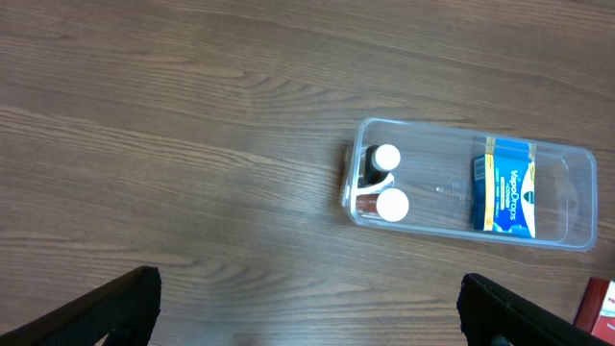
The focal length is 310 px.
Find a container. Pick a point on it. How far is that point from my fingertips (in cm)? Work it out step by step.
Where the fingertips would meet: pixel (305, 284), depth ≈ 9.5 cm
Container: pixel (432, 177), depth ≈ 48.4 cm
Forward = object depth - fingertip depth = 48.4 - 9.5 = 38.9 cm
Right of the fingertips ≈ 19.4 cm
Down from the fingertips ≈ -2.8 cm
Straight-line distance = √(forward² + right² + down²) = √(38.9² + 19.4² + (-2.8)²) = 43.6 cm
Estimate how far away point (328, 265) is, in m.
0.45
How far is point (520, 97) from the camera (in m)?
0.52
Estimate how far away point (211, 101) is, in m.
0.46
